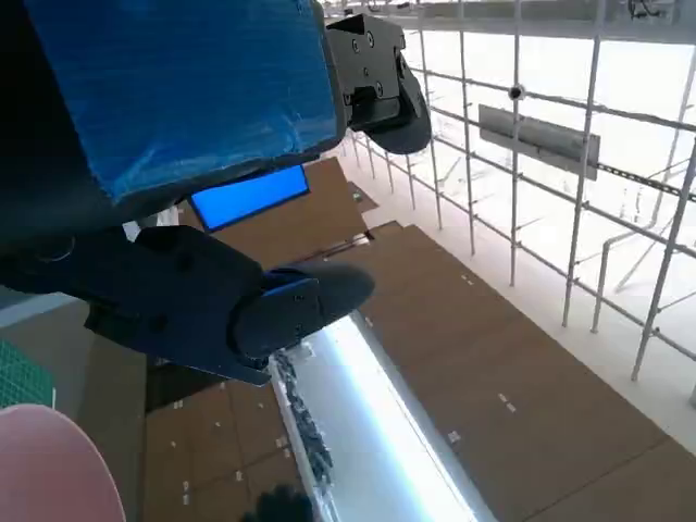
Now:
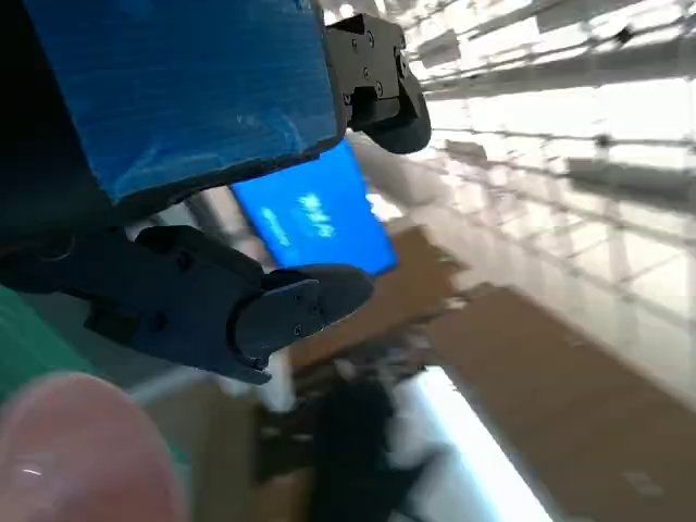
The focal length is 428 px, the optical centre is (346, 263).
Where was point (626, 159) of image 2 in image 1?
[532, 113]
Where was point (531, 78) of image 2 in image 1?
[461, 17]
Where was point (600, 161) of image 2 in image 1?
[508, 113]
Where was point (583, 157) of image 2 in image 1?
[492, 106]
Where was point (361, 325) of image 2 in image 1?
[267, 255]
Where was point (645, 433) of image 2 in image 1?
[514, 362]
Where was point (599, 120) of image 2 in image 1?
[517, 71]
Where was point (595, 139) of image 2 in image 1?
[509, 90]
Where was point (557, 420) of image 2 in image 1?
[444, 350]
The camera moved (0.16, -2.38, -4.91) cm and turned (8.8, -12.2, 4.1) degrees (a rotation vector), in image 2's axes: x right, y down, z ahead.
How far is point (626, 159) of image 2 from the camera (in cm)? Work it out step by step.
Same point in image 1: (532, 113)
Lens distortion: small
With the camera's turn undone = (532, 113) rotated by (-8.8, 12.2, -4.1) degrees = (631, 153)
Shift in y = 153 - 159 = -6 px, too small to triangulate
Depth ~ 271.2 cm
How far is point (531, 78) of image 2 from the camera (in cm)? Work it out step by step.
Same point in image 1: (461, 17)
Lens distortion: small
With the camera's turn undone = (461, 17) rotated by (-8.8, 12.2, -4.1) degrees = (537, 73)
Shift in x = 537 - 531 = 6 px, too small to triangulate
Depth ~ 314.0 cm
